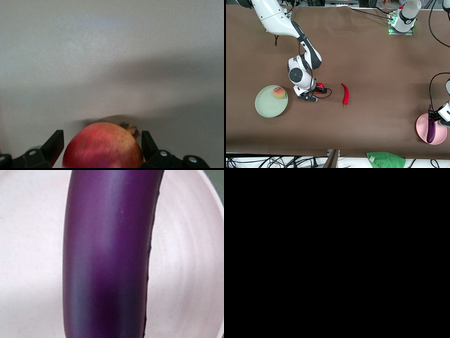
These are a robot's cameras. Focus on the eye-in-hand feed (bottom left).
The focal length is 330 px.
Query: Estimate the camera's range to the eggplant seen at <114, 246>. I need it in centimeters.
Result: That's 11.2 cm.
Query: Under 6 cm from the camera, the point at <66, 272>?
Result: no
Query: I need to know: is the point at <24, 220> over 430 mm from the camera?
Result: no
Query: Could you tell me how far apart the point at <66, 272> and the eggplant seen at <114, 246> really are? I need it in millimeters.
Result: Best guess: 23 mm.
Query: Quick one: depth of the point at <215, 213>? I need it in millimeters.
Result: 199 mm or so.
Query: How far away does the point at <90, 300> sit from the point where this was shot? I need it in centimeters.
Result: Close to 11.8 cm.
